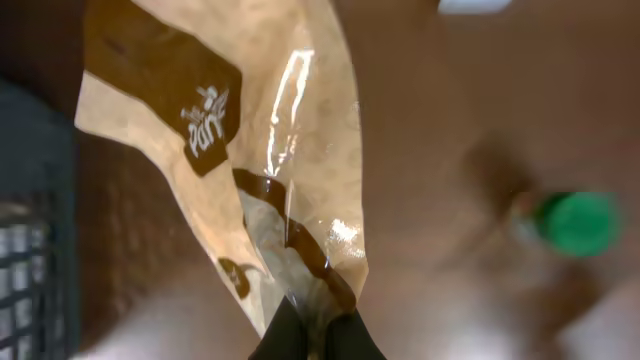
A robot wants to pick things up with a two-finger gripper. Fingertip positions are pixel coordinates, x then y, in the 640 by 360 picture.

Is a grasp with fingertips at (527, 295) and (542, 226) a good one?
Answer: No

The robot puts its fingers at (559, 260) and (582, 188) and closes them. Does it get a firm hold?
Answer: Yes

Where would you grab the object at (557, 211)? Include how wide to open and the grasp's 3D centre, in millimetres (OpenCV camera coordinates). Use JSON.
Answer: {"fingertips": [[553, 258], [566, 184]], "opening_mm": 85, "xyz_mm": [272, 45, 365]}

